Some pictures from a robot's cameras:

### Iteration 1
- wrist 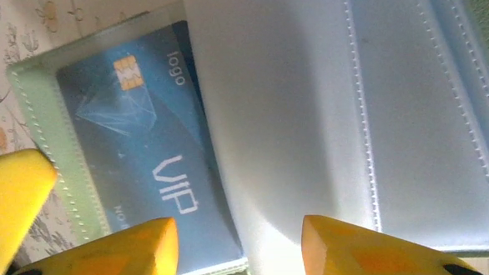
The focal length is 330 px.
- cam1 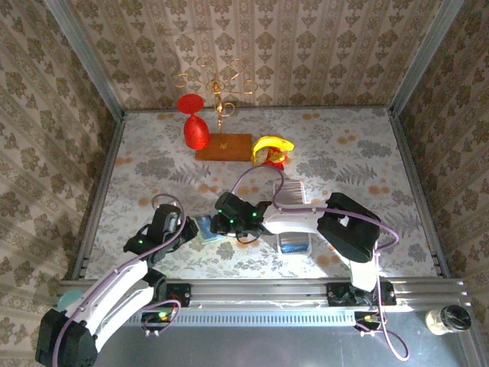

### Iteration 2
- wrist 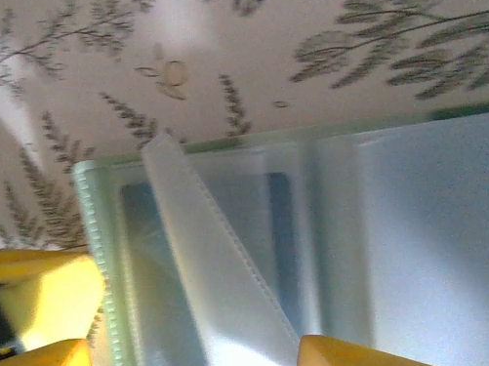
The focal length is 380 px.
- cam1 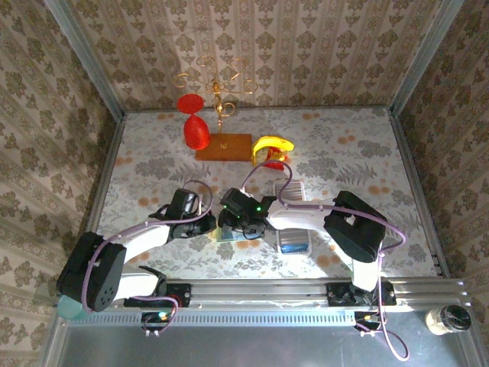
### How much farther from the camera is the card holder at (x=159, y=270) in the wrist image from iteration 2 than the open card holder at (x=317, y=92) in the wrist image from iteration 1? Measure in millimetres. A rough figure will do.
36 mm

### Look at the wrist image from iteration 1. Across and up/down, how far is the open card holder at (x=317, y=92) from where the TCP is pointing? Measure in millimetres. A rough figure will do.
22 mm right / 37 mm up

